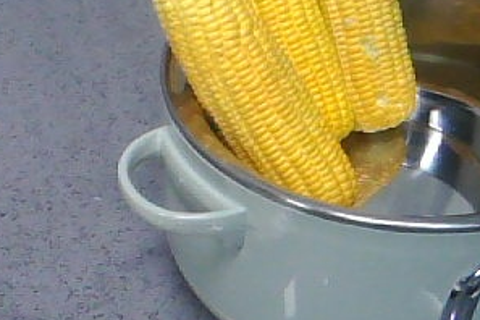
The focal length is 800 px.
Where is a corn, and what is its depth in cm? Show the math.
Position in the image: (243, 78)
Endpoints: (194, 88), (273, 40)
Size in the image = sqrt((273 - 194)**2 + (88 - 40)**2) = 92 px
Actual size ~ 4.4 cm
Depth = focal length * actual size / size in the image = 800 * 4.4 / 92 = 38.3 cm
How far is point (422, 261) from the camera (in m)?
0.330
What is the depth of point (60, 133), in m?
0.593
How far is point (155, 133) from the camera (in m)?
0.393
